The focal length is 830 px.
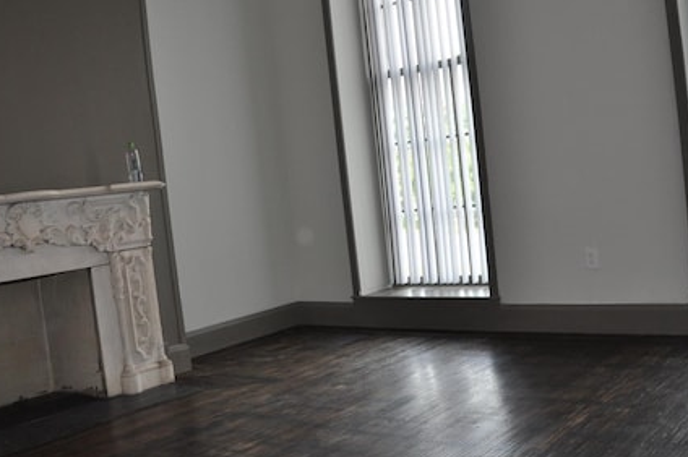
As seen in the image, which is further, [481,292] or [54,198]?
[481,292]

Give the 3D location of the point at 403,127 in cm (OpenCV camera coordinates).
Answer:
(42, -72, 578)

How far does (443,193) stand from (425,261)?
521 mm

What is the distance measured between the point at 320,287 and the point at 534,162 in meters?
1.99

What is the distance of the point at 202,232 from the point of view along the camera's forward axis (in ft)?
18.6

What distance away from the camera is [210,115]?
226 inches

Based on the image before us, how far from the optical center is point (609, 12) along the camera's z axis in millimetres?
4591

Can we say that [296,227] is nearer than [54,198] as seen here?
No

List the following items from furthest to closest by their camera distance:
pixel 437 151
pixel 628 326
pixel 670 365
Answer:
pixel 437 151
pixel 628 326
pixel 670 365

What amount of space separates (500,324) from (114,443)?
8.06ft

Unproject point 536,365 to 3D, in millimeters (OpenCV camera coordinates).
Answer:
(996, 709, 4285)

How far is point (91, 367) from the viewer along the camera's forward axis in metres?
4.73

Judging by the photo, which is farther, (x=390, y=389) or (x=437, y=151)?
(x=437, y=151)

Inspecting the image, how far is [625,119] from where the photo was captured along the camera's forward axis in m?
4.61

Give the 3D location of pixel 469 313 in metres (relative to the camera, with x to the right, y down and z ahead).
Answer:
(0.80, 0.54, 5.29)

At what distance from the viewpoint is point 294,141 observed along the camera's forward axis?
6243 mm

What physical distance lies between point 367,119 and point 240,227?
1.20m

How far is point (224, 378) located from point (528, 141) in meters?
2.30

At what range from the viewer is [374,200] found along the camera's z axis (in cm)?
599

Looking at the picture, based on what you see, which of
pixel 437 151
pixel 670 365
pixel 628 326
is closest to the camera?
pixel 670 365

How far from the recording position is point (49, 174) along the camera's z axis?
4568 millimetres

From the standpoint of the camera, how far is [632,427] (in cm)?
317

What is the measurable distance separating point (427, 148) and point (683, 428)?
116 inches
